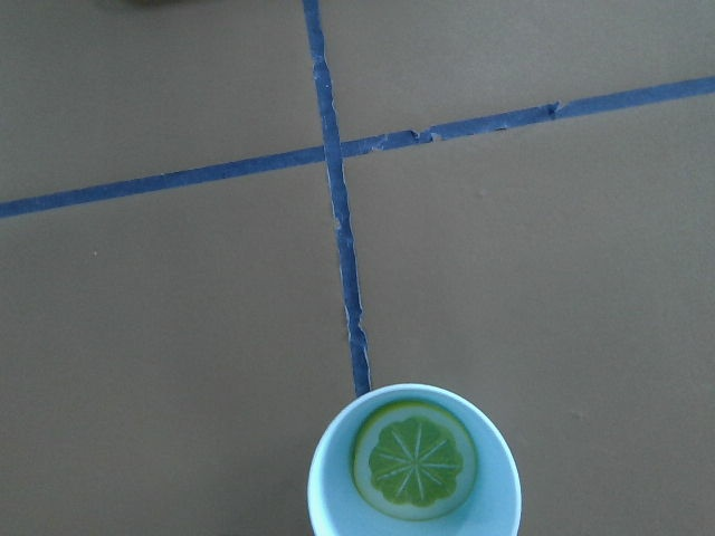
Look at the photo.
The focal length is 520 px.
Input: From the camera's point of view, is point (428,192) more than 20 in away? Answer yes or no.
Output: No
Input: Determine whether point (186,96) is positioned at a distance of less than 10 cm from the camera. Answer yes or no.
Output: No
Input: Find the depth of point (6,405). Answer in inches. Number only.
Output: 12
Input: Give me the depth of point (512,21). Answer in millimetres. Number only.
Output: 307
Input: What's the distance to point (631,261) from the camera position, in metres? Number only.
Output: 0.27
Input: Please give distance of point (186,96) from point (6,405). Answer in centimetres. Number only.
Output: 21
